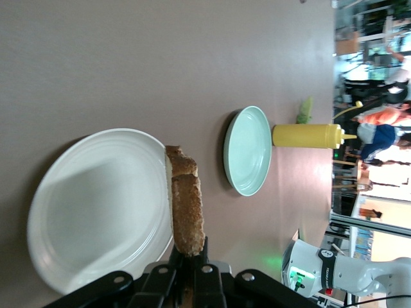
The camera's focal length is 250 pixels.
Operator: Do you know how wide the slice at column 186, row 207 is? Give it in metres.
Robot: 0.017 m wide.
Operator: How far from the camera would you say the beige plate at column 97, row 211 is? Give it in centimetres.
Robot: 28.2 cm, roughly.
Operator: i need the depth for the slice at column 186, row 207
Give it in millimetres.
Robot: Close to 137 mm.
